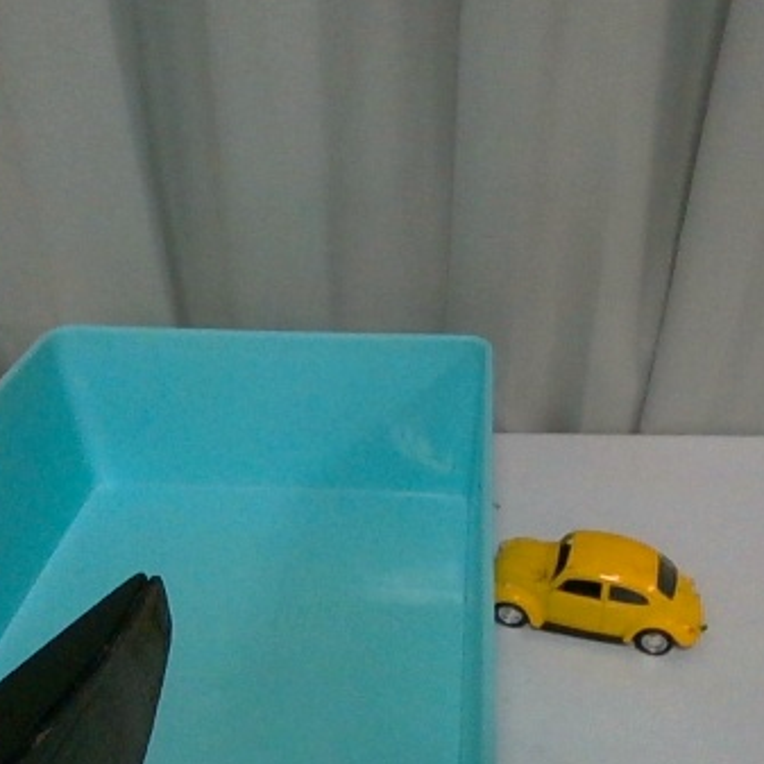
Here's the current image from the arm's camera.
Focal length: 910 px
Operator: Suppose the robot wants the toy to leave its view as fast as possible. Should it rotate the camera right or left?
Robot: left
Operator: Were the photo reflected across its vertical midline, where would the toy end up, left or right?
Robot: left
